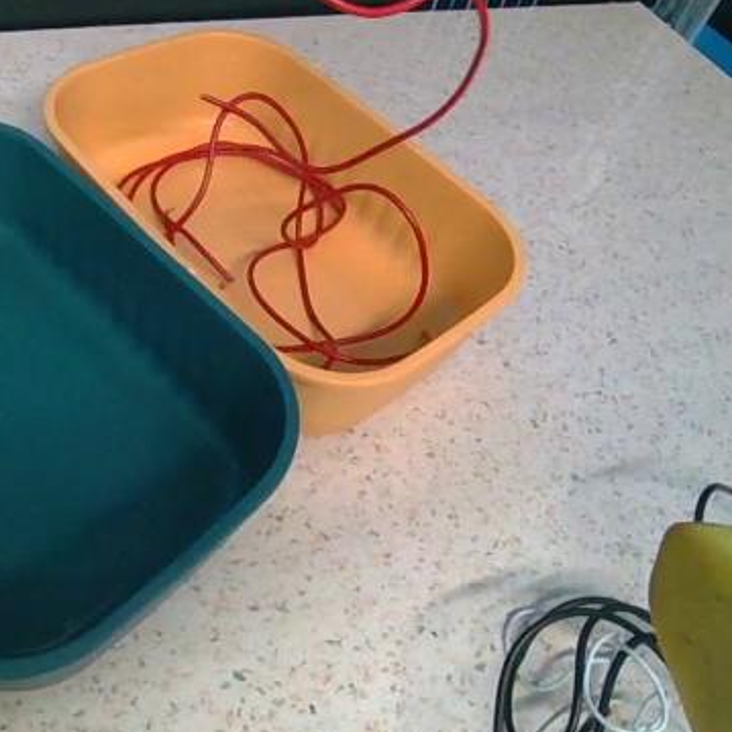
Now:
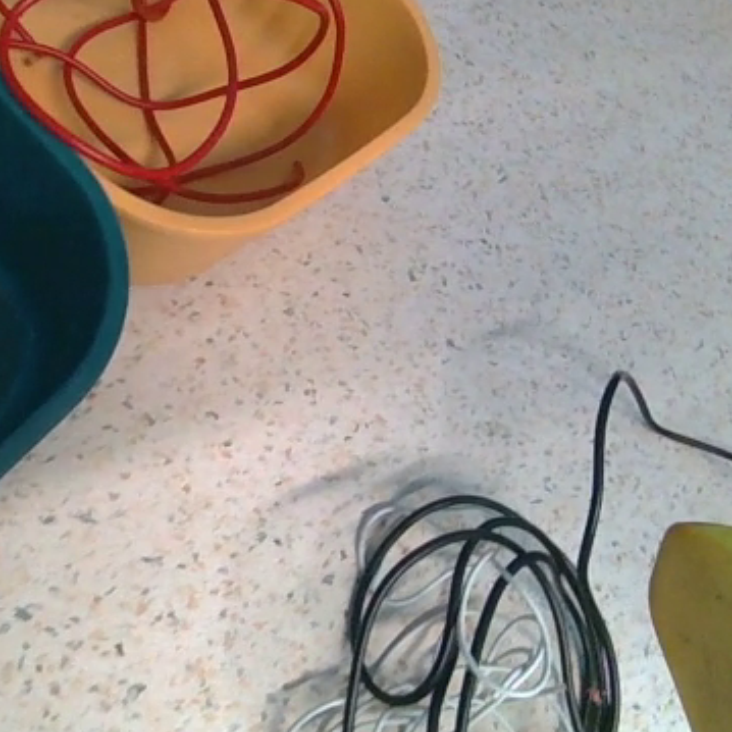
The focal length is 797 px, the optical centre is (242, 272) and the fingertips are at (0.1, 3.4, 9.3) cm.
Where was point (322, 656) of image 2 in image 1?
[481, 730]
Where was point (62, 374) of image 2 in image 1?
[254, 481]
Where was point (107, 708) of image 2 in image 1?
out of view
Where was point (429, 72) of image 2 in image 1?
[515, 253]
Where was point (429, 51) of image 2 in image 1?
[513, 244]
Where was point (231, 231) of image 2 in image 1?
[373, 381]
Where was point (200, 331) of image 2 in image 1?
[360, 470]
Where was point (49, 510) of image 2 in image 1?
[254, 601]
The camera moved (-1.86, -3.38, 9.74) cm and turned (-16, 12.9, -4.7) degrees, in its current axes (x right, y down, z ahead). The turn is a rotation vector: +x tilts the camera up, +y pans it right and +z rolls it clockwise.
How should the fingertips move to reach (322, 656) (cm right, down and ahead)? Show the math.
In image 1: (481, 730)
Lens distortion: small
With the camera's turn undone = (481, 730) rotated by (16, -12.9, 4.7) degrees = (255, 467)
Disparity in y = 467 - 656 = -189 px
Pixels from centre = 467 - 272 = 195 px
Depth = (focal length · move down - pixels from centre · move ahead) / disparity = (797 · (-3.38) - 195 · 9.74) / (-189) = (-2693.86 - 1899.3) / (-189) = -4593.16 / (-189) = 24.3 cm
Right of the camera = (x - centre x) · depth / focal length = (322 - 242) · 24.3 / 797 = 2.4 cm
Down from the camera = (y - centre y) · depth / focal length = (656 - 272) · 24.3 / 797 = 11.7 cm
Offset = (right, down, depth) - fingertips = (2.4, 11.7, 24.3) - (0.1, 3.4, 9.3) = (2.3, 8.3, 15.0) cm
Between the fingers? no
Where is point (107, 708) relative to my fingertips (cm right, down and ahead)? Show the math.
In image 1: out of view, so can't triangulate
Depth by eye ≈ 21.8 cm
Right of the camera ≈ -3.7 cm
Down from the camera ≈ 12.1 cm
Offset = (right, down, depth) - fingertips = (-3.7, 12.1, 21.8) - (0.1, 3.4, 9.3) = (-3.8, 8.7, 12.5) cm
Between the fingers? no
